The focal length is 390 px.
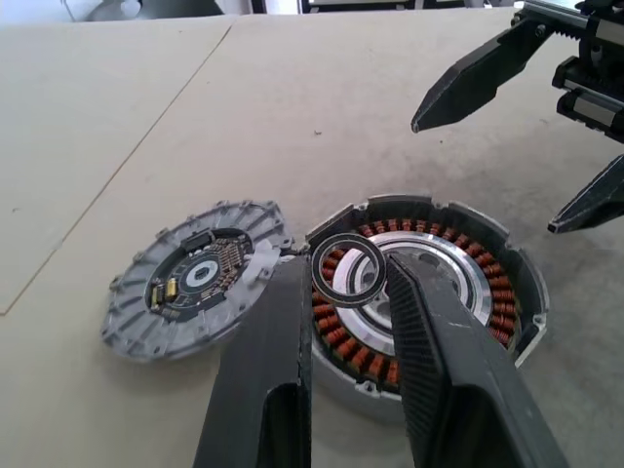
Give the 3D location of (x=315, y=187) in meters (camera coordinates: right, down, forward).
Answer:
(0.002, -0.031, 0.233)

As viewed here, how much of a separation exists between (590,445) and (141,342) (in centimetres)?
16.2

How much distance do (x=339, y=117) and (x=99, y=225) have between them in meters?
0.177

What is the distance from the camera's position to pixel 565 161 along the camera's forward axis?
0.231 m

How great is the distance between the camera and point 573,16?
16.3cm

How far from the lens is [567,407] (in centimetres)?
13.6

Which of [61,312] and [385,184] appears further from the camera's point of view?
[385,184]

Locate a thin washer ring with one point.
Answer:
(349, 239)

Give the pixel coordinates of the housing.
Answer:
[459, 284]

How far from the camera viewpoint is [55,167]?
0.274m

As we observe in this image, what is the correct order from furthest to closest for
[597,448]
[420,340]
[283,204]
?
[283,204] → [597,448] → [420,340]

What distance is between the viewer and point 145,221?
0.224 metres

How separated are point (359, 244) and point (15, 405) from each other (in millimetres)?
150

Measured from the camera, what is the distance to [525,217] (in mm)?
201

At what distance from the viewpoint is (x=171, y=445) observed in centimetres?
13.8

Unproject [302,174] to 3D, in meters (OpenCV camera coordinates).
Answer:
(-0.006, -0.041, 0.243)

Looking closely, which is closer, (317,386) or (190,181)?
(317,386)

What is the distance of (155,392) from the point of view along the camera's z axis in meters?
0.152

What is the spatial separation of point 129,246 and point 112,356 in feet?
0.221
